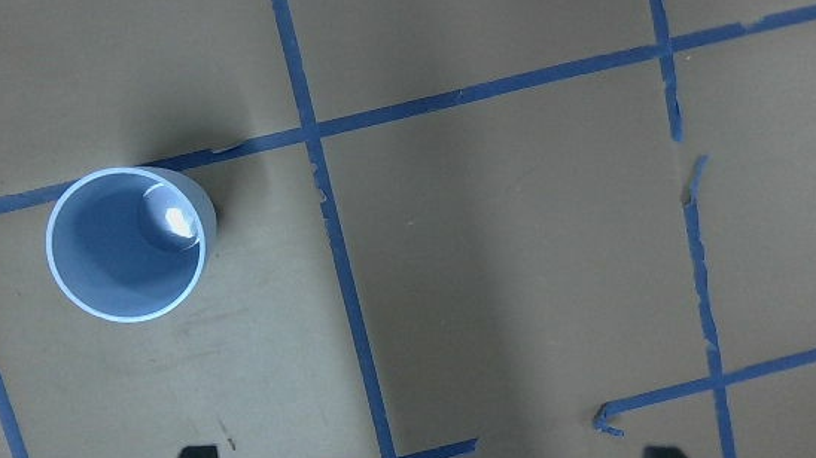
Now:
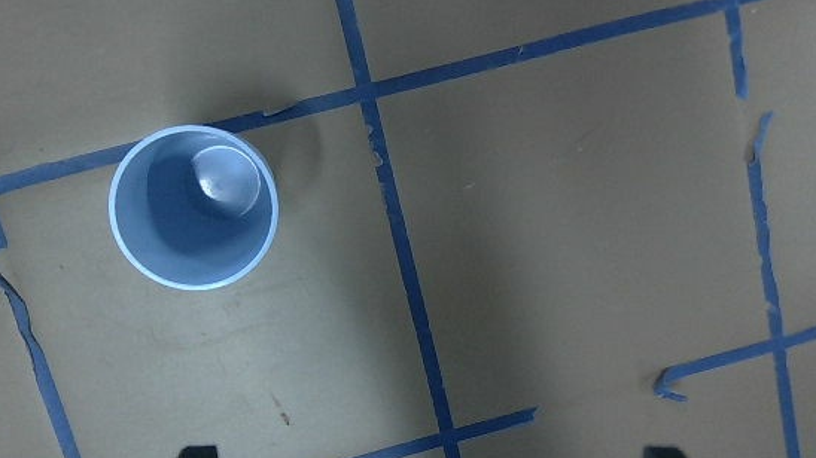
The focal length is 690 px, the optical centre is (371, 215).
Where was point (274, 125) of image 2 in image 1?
[222, 162]
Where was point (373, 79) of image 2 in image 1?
[317, 120]
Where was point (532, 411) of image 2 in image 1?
[473, 442]
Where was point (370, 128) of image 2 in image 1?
[314, 166]
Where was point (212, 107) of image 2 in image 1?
[163, 145]
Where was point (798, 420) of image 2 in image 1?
[740, 457]
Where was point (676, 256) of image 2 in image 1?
[614, 293]
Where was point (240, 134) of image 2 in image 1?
[186, 171]
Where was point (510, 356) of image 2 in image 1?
[451, 387]
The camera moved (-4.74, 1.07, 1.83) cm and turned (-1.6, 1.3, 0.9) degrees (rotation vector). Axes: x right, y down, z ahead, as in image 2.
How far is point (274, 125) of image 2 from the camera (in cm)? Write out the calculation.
Match in image 1: (222, 162)
Lens distortion: small
Corrected for the turn = (222, 162) rotated by (1.6, -1.3, -0.9) degrees = (204, 145)
Parallax in x = 204 - 274 = -70 px
Pixels from centre = 204 - 371 = -167 px
Depth = (focal length · move right - pixels from centre · move ahead) / parallax = (690 · (-4.74) - (-167) · 1.83) / (-70) = (-3270.6 - (-305.61)) / (-70) = -2964.99 / (-70) = 42.4 cm
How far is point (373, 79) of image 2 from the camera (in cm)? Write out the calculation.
Match in image 1: (317, 120)
Lens distortion: small
Corrected for the turn = (317, 120) rotated by (1.6, -1.3, -0.9) degrees = (299, 101)
Parallax in x = 299 - 373 = -74 px
Pixels from centre = 299 - 371 = -72 px
Depth = (focal length · move right - pixels from centre · move ahead) / parallax = (690 · (-4.74) - (-72) · 1.83) / (-74) = (-3270.6 - (-131.76)) / (-74) = -3138.84 / (-74) = 42.4 cm
